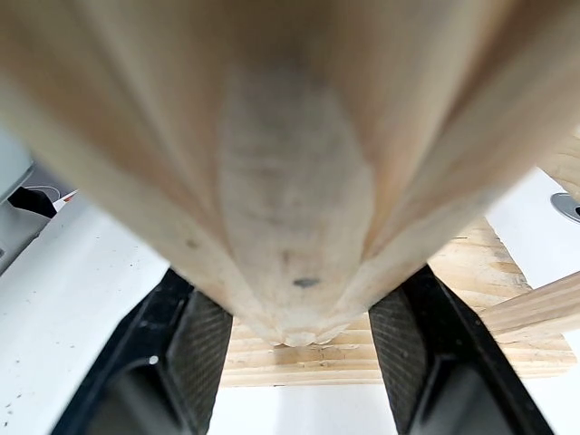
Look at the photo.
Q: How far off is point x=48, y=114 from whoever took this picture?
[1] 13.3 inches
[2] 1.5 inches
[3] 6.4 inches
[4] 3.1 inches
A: 2
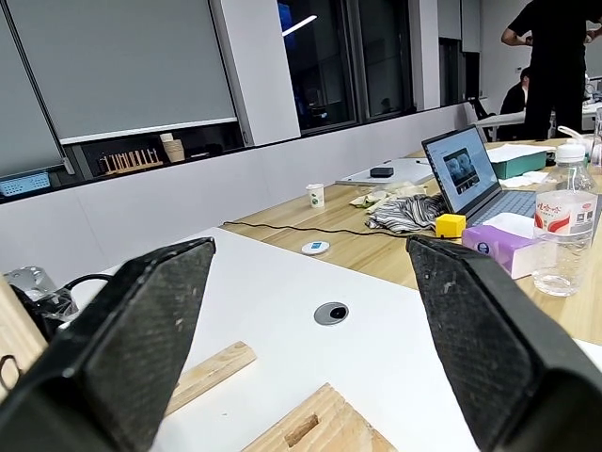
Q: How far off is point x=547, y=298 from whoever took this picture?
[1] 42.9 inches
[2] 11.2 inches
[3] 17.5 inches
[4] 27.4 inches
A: 3
